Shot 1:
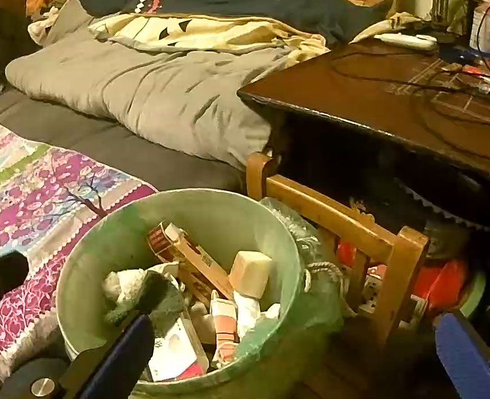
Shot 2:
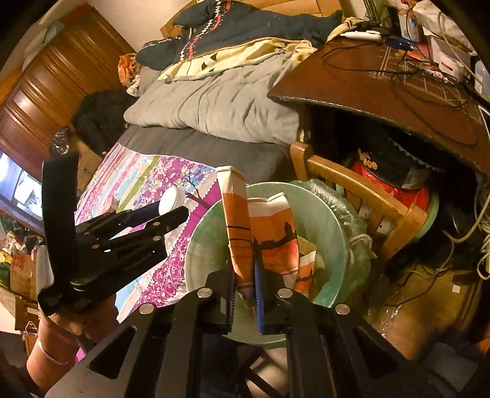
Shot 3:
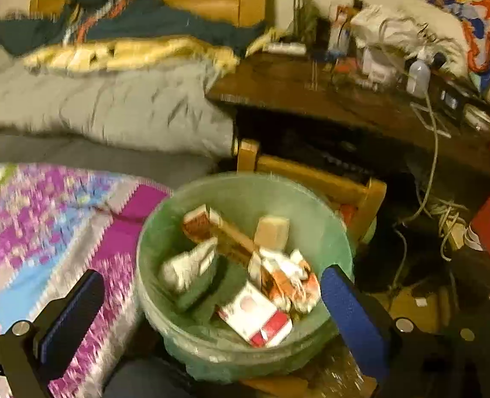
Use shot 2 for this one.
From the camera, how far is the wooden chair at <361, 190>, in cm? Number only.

24.6

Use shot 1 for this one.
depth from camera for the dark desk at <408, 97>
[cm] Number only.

47.9

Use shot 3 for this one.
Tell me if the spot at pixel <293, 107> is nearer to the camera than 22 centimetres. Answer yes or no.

No

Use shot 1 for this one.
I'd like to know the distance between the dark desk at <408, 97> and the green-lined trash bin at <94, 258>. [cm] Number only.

48.9

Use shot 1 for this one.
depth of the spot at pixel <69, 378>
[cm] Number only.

7.8

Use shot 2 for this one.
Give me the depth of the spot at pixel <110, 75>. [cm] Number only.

134.2

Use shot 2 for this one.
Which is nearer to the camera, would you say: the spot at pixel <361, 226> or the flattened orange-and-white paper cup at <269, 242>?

flattened orange-and-white paper cup at <269, 242>

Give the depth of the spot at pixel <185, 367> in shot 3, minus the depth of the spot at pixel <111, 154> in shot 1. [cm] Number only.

-38.8

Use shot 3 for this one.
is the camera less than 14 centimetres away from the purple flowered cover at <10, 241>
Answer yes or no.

No

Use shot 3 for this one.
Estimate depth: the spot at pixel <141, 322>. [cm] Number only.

27.6

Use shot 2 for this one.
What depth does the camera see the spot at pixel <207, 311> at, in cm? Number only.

7.1

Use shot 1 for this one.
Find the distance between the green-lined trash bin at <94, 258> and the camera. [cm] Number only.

37.8

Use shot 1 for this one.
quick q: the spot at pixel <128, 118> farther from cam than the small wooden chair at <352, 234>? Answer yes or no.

Yes

